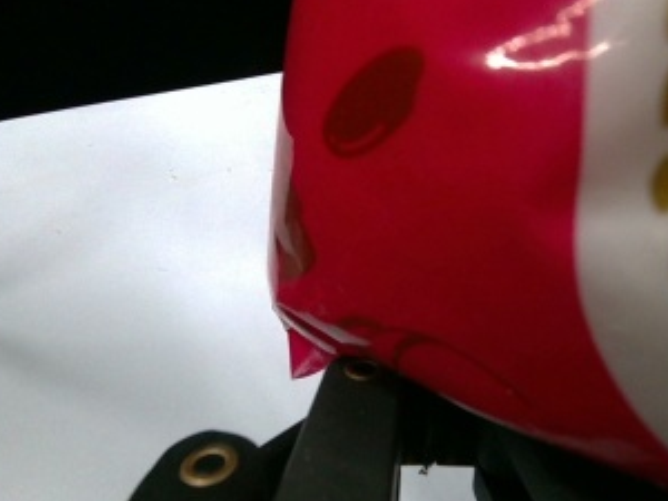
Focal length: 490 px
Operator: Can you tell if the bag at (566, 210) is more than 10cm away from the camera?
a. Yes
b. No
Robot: b. No
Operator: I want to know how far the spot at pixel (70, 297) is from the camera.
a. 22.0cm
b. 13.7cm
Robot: a. 22.0cm
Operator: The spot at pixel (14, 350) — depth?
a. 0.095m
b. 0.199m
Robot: b. 0.199m
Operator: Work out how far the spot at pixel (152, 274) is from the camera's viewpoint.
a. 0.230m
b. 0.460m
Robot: a. 0.230m
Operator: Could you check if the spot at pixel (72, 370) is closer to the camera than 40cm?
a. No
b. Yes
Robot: b. Yes
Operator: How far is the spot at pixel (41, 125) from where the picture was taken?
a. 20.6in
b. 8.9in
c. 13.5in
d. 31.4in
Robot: c. 13.5in
